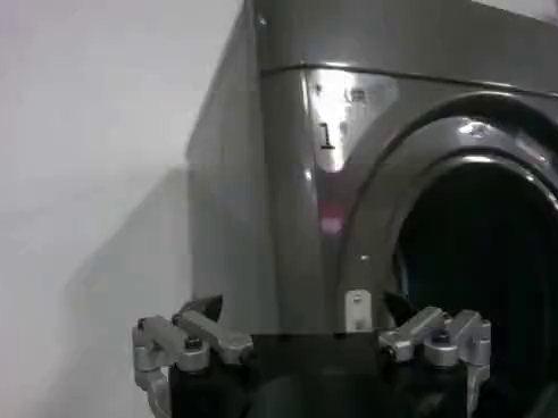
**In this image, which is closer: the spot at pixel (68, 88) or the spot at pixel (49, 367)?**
The spot at pixel (49, 367).

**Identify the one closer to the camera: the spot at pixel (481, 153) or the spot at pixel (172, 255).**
The spot at pixel (481, 153).

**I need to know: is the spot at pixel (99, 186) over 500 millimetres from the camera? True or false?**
True.

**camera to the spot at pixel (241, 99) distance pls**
502 millimetres.

